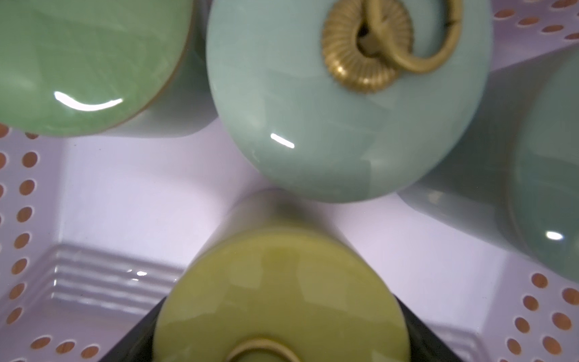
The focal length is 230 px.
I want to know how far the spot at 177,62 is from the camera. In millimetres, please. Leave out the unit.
63
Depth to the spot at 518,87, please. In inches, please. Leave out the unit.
3.2
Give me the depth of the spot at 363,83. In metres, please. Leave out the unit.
0.055
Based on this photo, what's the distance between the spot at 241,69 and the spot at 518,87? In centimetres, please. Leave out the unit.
9.3
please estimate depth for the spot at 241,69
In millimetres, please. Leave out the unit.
58
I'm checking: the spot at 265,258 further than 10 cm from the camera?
no
